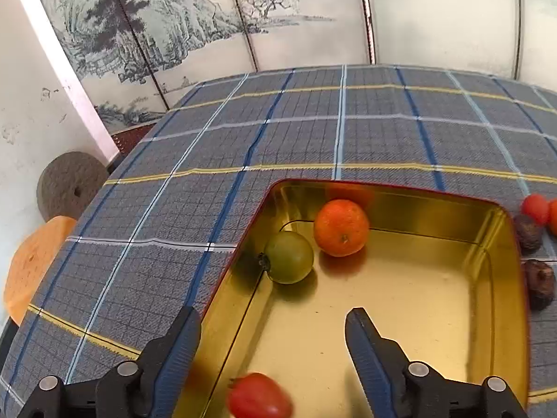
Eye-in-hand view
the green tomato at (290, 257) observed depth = 0.186 m
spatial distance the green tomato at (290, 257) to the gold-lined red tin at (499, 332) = 0.148 m
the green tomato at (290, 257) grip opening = 0.035 m
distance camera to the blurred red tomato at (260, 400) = 0.135 m
